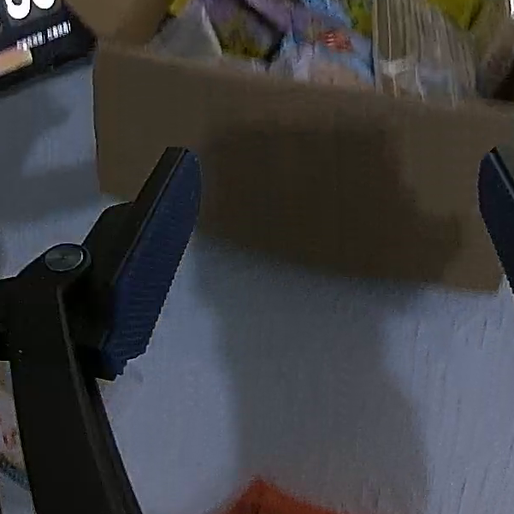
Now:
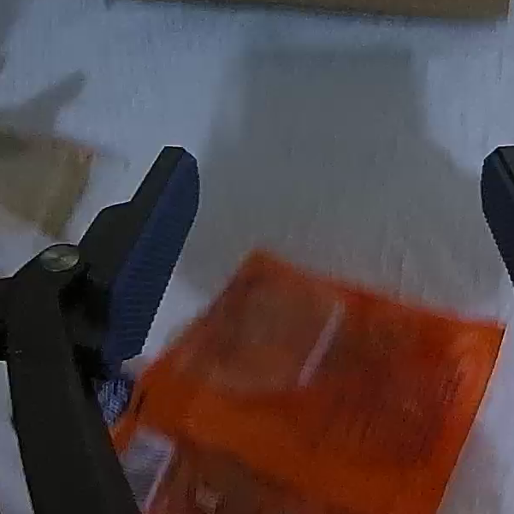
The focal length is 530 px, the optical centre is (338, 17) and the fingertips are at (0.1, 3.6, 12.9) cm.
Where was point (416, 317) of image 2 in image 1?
out of view
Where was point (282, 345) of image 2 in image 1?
out of view
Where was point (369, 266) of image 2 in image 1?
[352, 499]
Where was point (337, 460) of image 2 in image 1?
out of view
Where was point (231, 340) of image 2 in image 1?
out of view
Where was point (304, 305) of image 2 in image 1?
out of view
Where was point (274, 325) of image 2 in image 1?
out of view
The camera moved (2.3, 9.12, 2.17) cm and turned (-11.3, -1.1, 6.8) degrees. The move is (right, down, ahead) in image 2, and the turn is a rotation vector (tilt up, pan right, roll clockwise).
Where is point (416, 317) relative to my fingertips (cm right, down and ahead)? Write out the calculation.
Same point in image 1: out of view, so can't triangulate
Depth by eye ≈ 16.6 cm
Right of the camera ≈ 2.8 cm
Down from the camera ≈ 10.7 cm
From the fingertips = (right, down, depth) - fingertips = (2.8, 10.7, 16.6) - (0.1, 3.6, 12.9) = (2.7, 7.1, 3.7) cm
Between the fingers? no
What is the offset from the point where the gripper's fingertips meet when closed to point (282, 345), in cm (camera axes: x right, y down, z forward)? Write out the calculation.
Same point in image 1: out of view, so can't triangulate
Depth by eye ≈ 14.9 cm
Right of the camera ≈ -1.8 cm
Down from the camera ≈ 10.8 cm
From the fingertips = (right, down, depth) - fingertips = (-1.8, 10.8, 14.9) - (0.1, 3.6, 12.9) = (-1.9, 7.2, 2.0) cm
Between the fingers? no
